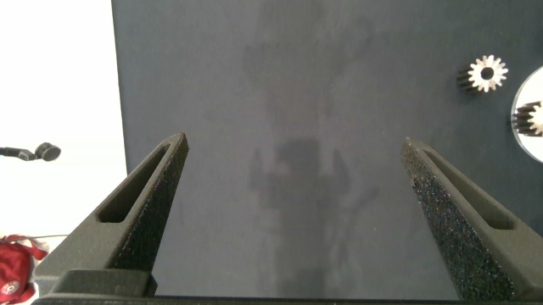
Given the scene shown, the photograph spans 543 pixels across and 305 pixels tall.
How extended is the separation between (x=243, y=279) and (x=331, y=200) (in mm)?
173

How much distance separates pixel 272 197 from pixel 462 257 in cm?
31.0

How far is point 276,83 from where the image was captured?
373 millimetres

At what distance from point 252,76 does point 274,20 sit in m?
0.08

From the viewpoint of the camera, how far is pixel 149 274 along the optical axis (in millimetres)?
63

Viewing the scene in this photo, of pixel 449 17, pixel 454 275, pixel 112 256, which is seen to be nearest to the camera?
pixel 112 256

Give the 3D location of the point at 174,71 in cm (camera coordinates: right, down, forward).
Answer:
(-13.6, -11.3, 38.6)

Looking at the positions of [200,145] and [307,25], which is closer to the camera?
[307,25]

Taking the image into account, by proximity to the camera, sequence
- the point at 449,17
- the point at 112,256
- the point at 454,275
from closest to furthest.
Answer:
the point at 112,256
the point at 454,275
the point at 449,17

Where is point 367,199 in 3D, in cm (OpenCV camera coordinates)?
(13.0, 6.4, 37.1)

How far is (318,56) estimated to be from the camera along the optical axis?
0.36 metres

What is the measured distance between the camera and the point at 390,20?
0.35m

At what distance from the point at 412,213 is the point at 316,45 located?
25.8 cm

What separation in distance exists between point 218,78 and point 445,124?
305 millimetres

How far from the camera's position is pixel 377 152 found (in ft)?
1.20

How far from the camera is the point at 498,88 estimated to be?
1.119ft

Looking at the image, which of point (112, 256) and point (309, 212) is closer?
point (112, 256)

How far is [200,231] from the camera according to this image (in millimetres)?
401

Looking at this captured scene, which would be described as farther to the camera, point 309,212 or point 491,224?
point 309,212

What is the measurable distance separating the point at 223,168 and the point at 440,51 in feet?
1.06

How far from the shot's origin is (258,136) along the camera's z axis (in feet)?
1.25

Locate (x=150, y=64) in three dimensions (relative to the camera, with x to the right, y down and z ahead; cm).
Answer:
(-17.1, -12.4, 38.9)

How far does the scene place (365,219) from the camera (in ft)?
1.23
